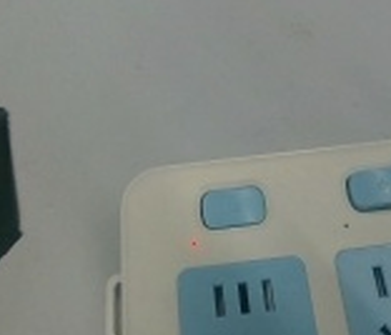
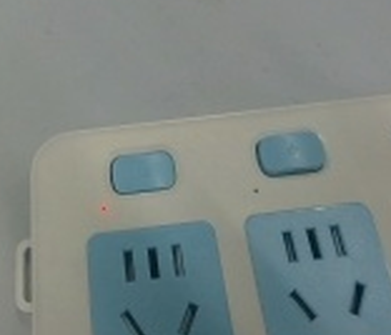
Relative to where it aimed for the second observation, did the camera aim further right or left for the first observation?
left

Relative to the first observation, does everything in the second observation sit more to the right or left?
left

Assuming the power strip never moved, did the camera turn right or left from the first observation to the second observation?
right

